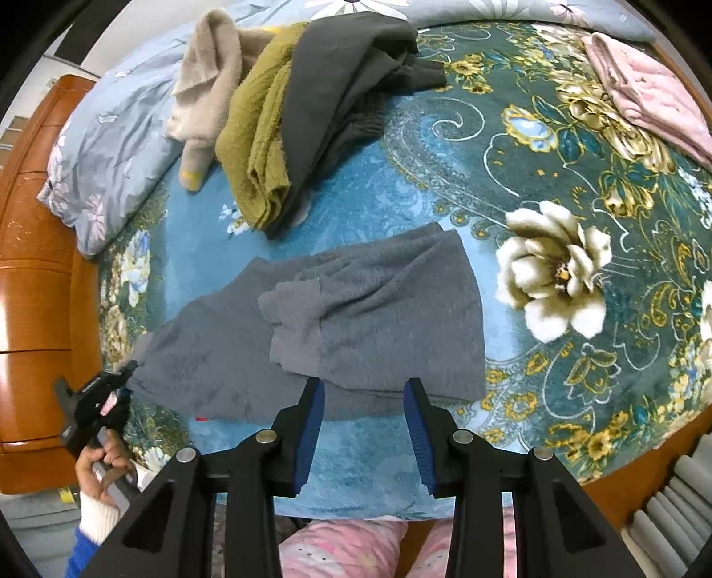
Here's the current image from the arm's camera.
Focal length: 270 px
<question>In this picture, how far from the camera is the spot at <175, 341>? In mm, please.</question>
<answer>About 390 mm.</answer>
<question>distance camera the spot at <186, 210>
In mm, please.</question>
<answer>It's about 420 mm away.</answer>
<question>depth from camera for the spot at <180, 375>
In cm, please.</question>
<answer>Close to 37.8 cm.</answer>
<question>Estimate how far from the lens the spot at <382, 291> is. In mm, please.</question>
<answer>The camera is 290 mm from the spot at <382, 291>.</answer>
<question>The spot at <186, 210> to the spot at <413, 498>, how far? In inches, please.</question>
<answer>23.6 in</answer>
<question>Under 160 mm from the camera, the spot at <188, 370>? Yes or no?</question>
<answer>No.</answer>
